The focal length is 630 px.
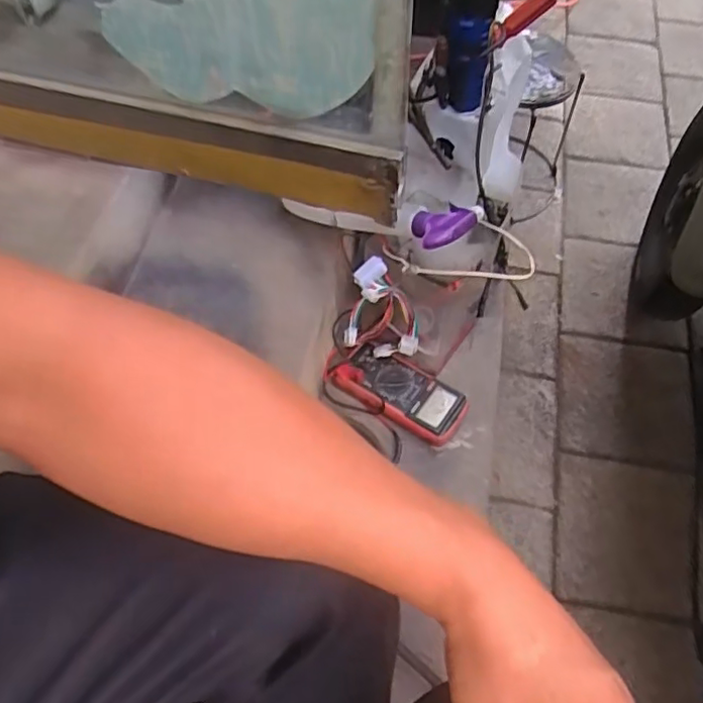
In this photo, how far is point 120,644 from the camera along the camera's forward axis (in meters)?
0.318

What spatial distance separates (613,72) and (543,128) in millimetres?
295

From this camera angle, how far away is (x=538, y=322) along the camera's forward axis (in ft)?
3.860

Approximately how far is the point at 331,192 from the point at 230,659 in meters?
0.478

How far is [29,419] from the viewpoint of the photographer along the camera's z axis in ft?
0.881

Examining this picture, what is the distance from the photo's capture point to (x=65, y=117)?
2.270 feet

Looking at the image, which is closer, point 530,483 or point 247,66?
point 247,66

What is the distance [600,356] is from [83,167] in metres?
0.889

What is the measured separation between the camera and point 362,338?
0.901 m

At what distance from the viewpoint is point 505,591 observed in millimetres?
282

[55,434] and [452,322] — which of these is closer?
[55,434]

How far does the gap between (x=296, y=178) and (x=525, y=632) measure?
51.9cm

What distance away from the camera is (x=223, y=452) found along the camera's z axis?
0.272 meters

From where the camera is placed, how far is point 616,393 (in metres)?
1.099

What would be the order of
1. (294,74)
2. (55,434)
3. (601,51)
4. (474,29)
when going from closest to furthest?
(55,434), (294,74), (474,29), (601,51)

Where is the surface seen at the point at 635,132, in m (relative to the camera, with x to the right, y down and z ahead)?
(0.670, -0.513, 1.457)

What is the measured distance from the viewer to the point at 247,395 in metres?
0.281

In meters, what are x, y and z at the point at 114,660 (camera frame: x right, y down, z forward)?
(-0.119, 0.156, 0.319)

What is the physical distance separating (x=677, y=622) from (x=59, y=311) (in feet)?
3.095

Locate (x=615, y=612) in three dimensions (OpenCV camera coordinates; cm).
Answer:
(39.8, 39.4, 90.7)

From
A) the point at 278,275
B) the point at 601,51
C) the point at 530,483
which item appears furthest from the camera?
the point at 601,51

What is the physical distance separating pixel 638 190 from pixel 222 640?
1.350 meters
